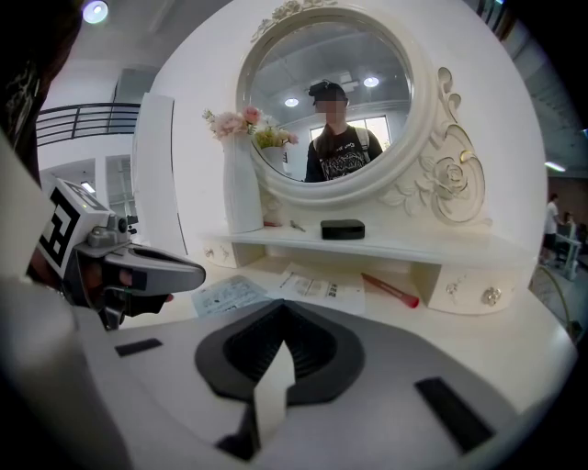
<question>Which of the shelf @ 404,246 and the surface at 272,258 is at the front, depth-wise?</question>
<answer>shelf @ 404,246</answer>
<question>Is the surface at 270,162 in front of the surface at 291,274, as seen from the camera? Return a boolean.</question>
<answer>false</answer>
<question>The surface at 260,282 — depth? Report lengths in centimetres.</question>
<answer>26.6</answer>
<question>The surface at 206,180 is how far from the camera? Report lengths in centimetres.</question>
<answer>51.0</answer>
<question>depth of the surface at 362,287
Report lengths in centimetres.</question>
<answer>21.1</answer>
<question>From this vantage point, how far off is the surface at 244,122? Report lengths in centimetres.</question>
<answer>25.2</answer>
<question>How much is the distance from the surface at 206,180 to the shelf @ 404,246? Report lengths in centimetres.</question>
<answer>66.4</answer>
